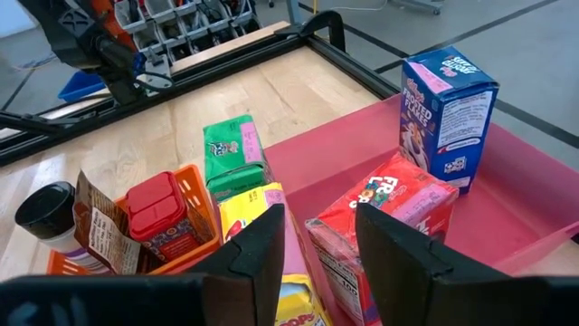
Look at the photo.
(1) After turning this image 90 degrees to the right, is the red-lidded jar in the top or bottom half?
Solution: top
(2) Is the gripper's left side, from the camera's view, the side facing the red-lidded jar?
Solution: yes
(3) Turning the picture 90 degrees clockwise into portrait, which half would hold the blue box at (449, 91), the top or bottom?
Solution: bottom
